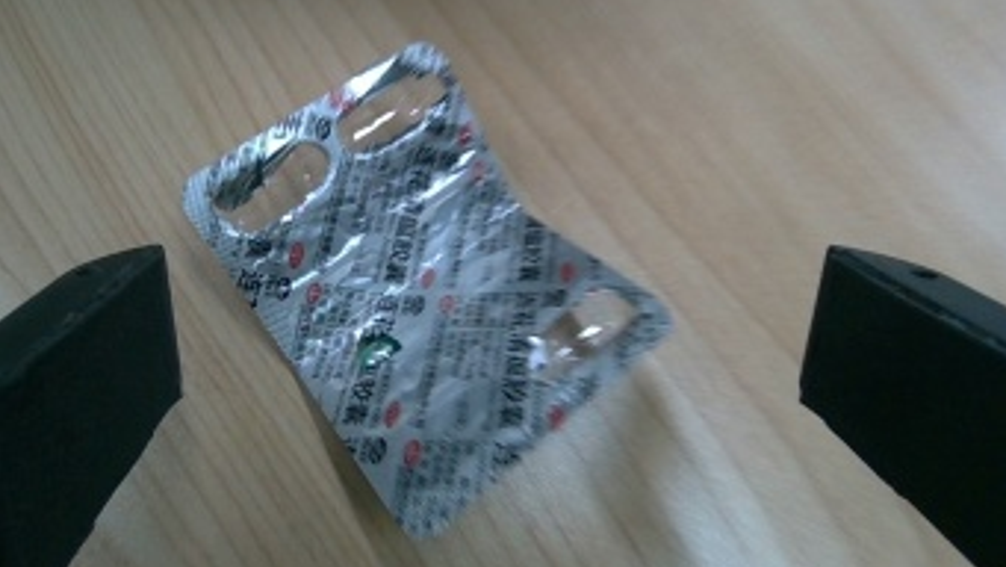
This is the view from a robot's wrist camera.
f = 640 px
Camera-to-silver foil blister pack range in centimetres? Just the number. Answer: 12.1
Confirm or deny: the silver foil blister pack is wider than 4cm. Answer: yes
